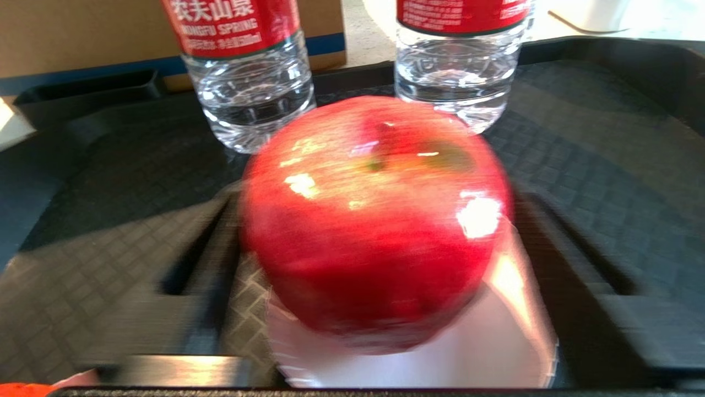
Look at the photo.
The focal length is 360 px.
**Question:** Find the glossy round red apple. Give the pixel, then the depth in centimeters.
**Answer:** x=374, y=220, 8.0 centimeters

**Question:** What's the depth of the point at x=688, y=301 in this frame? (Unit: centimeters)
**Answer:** 13.1 centimeters

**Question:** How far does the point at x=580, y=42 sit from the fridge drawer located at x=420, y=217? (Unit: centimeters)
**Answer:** not in this picture

